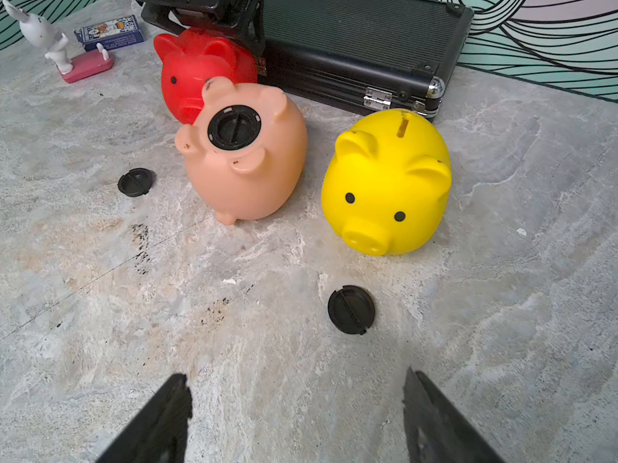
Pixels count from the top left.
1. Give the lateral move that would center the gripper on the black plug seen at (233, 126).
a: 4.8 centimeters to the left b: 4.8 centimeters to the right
a: 4.8 centimeters to the left
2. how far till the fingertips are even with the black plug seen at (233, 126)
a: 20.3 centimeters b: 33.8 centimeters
a: 20.3 centimeters
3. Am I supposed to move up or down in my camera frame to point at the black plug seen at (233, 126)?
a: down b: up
b: up
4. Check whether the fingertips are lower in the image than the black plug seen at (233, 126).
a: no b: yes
b: yes
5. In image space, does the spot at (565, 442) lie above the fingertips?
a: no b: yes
a: no
